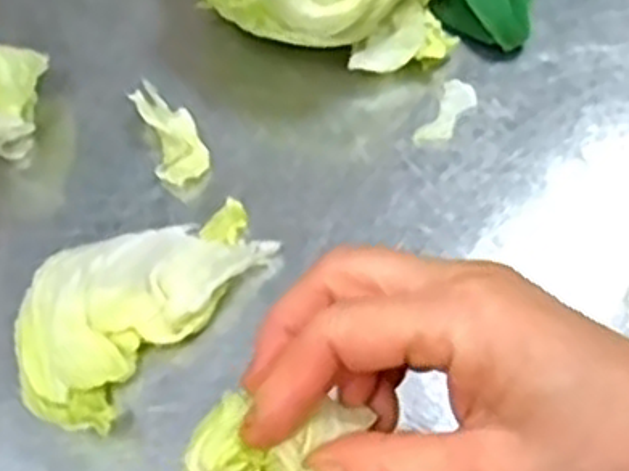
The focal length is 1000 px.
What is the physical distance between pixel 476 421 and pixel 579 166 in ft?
0.635

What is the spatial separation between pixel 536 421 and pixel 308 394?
2.40 inches

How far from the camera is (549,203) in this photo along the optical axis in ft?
1.398

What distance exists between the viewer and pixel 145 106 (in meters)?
0.443

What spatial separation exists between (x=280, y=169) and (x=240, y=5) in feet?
0.244

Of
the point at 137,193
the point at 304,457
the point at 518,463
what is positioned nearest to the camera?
the point at 518,463

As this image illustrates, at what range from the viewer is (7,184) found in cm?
45.3

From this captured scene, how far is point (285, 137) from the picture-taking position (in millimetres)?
454

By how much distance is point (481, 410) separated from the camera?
0.272 meters

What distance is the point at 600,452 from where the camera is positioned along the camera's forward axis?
25.9 centimetres

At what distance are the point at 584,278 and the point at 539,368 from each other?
161 millimetres

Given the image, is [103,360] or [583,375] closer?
[583,375]

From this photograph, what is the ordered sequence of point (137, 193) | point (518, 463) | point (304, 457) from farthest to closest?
point (137, 193), point (304, 457), point (518, 463)

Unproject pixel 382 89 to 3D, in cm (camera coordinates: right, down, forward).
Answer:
(3.2, -6.9, 46.7)

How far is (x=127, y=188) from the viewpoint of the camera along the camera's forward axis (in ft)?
1.454

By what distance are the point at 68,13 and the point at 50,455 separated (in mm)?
220

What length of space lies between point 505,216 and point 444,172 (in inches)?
1.31

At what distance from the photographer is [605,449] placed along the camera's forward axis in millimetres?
258

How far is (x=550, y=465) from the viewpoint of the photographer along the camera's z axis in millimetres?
261

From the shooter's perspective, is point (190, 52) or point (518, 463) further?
point (190, 52)

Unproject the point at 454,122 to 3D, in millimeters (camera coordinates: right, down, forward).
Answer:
(63, -51, 447)

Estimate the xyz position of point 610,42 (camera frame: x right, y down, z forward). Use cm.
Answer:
(13.8, -9.0, 46.2)

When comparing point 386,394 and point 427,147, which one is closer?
point 386,394
